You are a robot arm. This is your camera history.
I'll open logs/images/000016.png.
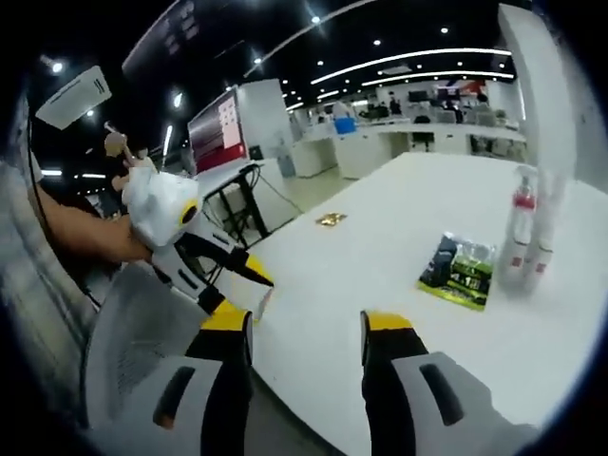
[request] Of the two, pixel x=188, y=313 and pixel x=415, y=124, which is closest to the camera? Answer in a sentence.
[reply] Pixel x=188, y=313 is in front.
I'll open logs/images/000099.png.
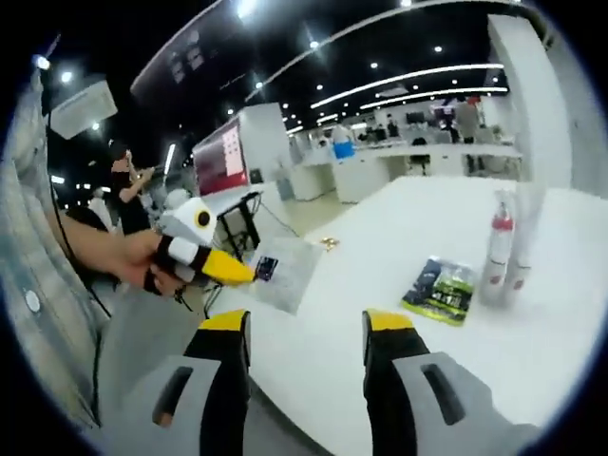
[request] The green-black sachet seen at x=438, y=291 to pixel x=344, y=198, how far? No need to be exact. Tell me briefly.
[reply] Estimated: 10 ft.
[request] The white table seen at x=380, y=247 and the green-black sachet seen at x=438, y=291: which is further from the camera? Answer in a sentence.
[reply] The white table is more distant.
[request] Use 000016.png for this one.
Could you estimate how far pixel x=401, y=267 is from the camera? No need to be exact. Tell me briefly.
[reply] About 1 ft.
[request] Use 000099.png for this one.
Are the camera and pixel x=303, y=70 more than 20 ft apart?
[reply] No.
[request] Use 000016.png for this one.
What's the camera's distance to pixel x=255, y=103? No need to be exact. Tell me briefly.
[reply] About 13 ft from the camera.
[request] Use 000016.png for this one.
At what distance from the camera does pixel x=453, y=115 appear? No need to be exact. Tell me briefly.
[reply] Looks like 9 ft.
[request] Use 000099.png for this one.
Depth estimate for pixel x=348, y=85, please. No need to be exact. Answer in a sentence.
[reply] Its depth is about 14 ft.
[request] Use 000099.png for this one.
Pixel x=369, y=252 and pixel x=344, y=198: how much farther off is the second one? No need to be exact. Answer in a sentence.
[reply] It's 10 ft farther away.
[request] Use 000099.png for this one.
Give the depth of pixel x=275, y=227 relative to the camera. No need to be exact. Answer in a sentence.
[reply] Pixel x=275, y=227 sits about 8 ft away.
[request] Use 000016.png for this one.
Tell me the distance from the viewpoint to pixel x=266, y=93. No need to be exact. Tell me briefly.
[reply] Estimated at 13 ft.
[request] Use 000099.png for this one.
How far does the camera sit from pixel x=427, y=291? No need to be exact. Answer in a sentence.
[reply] It's about 1 ft away.
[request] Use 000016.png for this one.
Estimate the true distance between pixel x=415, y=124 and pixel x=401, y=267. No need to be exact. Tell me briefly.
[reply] Roughly 11 ft in a straight line.
